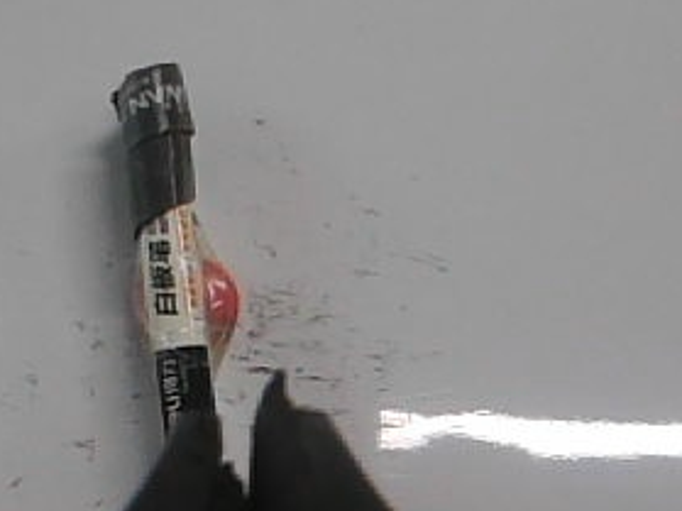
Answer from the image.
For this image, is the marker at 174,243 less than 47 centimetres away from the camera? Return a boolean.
true

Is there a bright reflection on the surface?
Yes, there is a bright white reflection on the surface.

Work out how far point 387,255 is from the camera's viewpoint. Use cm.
~35.0 centimetres

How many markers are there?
One marker

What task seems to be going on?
Gripping a marker

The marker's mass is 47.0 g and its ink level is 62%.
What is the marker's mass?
47.0 g

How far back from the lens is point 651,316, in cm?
~34.9 centimetres

